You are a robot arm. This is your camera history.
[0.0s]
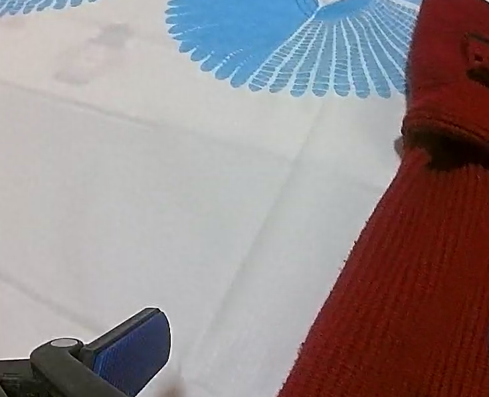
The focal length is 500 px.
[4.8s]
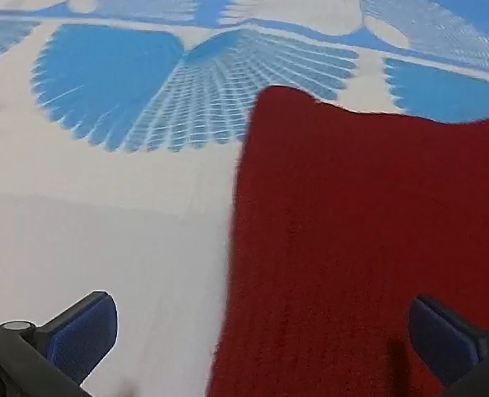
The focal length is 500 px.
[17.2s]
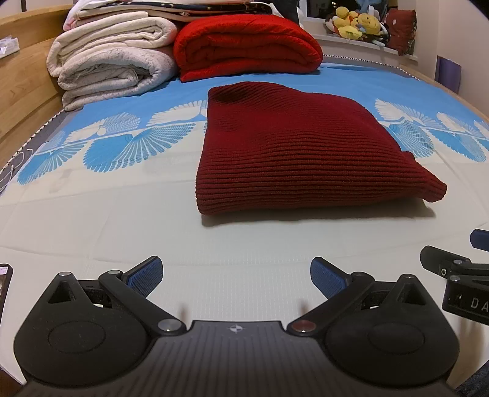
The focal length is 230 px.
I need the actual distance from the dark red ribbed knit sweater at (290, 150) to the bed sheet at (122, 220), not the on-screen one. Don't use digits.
two hundred forty-three millimetres

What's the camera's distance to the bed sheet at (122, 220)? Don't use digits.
two hundred ninety-four millimetres

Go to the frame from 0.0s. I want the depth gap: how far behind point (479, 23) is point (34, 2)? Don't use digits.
one hundred millimetres

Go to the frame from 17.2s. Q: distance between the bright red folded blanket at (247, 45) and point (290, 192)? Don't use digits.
seven hundred twenty-one millimetres

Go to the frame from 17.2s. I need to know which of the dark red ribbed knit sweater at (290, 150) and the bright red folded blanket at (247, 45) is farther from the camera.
the bright red folded blanket

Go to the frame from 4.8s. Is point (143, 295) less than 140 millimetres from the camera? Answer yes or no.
no

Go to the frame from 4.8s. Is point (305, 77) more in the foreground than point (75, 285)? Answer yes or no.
no

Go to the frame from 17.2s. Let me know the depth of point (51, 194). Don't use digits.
three hundred fifty-seven millimetres

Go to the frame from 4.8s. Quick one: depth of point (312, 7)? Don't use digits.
four hundred sixty-two millimetres

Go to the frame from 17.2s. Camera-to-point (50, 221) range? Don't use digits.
three hundred one millimetres

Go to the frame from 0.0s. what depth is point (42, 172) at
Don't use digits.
three hundred six millimetres

